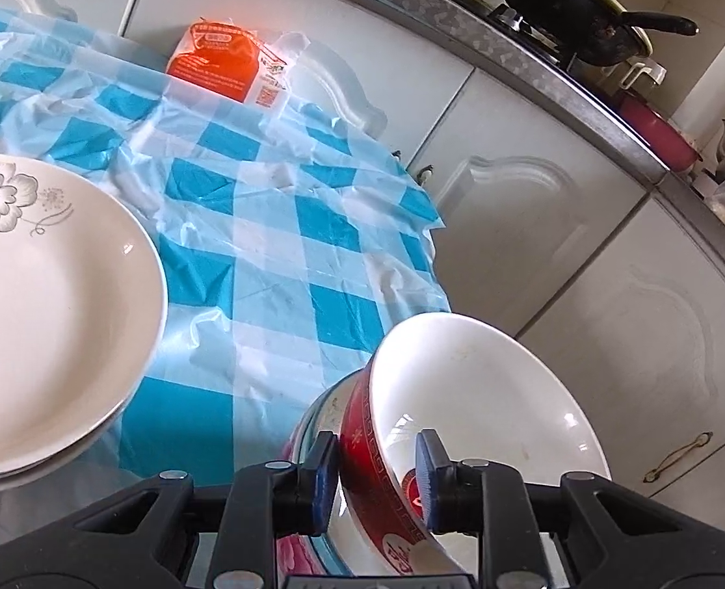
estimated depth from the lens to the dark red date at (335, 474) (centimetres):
not in this picture
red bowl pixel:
(476, 428)
